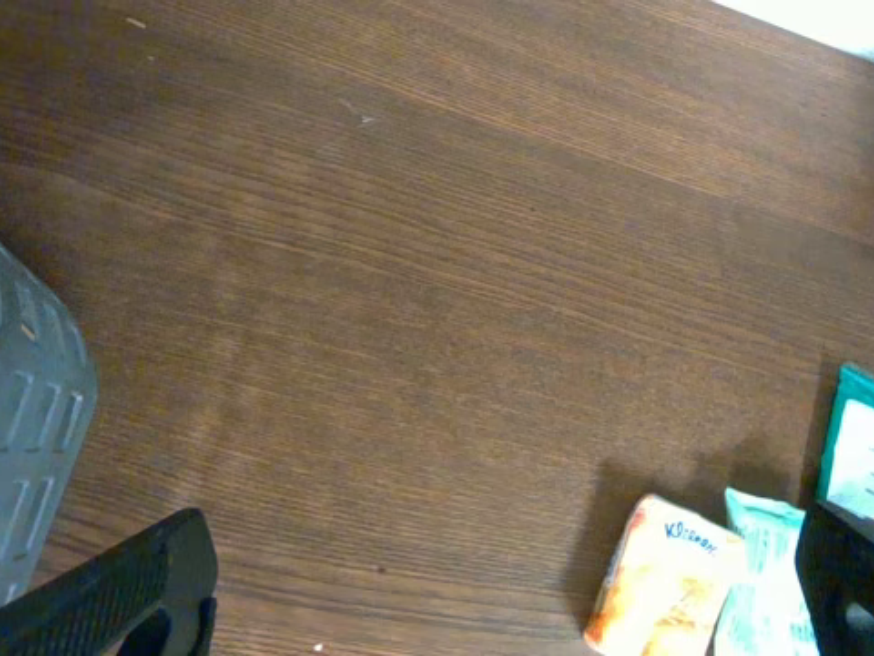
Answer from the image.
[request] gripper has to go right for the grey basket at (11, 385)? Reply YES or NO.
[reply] NO
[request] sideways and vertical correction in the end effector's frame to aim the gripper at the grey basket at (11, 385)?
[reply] Left: 15.7 cm and down: 2.5 cm.
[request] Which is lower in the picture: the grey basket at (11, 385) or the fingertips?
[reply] The fingertips.
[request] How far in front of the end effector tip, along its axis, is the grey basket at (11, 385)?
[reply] Approx. 8.7 cm.
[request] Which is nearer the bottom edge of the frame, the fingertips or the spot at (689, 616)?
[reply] The spot at (689, 616).
